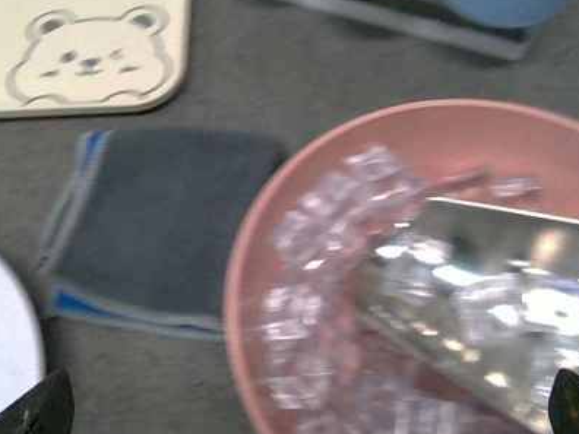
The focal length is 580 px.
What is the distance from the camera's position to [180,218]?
34.0cm

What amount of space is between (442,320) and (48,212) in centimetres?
24.7

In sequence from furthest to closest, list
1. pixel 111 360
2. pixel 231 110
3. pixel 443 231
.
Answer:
pixel 231 110
pixel 111 360
pixel 443 231

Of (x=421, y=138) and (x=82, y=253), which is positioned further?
(x=82, y=253)

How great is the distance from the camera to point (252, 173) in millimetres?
348

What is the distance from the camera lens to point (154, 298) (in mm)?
315

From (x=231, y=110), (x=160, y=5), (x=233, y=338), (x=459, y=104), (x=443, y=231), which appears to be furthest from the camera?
(x=160, y=5)

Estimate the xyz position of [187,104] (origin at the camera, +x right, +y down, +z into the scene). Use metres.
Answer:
(-0.071, -0.078, 0.405)

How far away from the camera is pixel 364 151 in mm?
273

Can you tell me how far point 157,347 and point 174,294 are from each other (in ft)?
0.099

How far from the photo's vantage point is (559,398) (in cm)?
10.0

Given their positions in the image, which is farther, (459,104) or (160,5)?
(160,5)

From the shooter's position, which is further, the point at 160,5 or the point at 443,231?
the point at 160,5

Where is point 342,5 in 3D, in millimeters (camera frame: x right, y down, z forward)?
(39, -157, 444)

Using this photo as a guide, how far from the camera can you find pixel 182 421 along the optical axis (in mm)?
289

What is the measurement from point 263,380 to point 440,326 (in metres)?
0.076

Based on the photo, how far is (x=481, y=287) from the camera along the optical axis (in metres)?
0.241

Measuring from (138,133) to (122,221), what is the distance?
6.1 cm

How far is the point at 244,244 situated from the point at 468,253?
93 millimetres

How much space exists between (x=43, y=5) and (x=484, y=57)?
339 millimetres

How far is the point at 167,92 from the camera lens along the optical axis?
15.58 inches

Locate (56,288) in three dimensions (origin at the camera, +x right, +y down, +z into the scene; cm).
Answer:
(-13.4, 4.1, 32.3)

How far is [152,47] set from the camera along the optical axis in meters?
0.430
